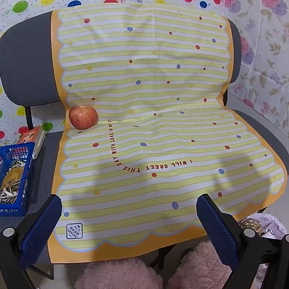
Q1. Please tell me the depth of the blue basket at (6, 180) as seen from the camera. (Unit: inches)
A1. 10.6 inches

Q2. Please tell me the depth of the grey chair at (24, 71) as seen from the camera. (Unit: inches)
A2. 13.9 inches

Q3. Please tell me the depth of the red apple at (83, 117) as seen from the camera. (Unit: inches)
A3. 17.2 inches

Q4. Please tell me the depth of the small box at (32, 136) as seen from the camera. (Unit: inches)
A4. 15.1 inches

Q5. Please tell me the depth of the yellow striped cloth at (149, 138) as seen from the camera. (Unit: inches)
A5. 16.5 inches

Q6. Please tell me the depth of point (7, 34) as seen from the camera. (Unit: inches)
A6. 11.4 inches

Q7. What's the z-distance of point (227, 252) from the camera (inches)?
A7. 2.5 inches

Q8. Which has the larger distance to the camera, point (192, 191) or point (240, 140)?
A8. point (240, 140)

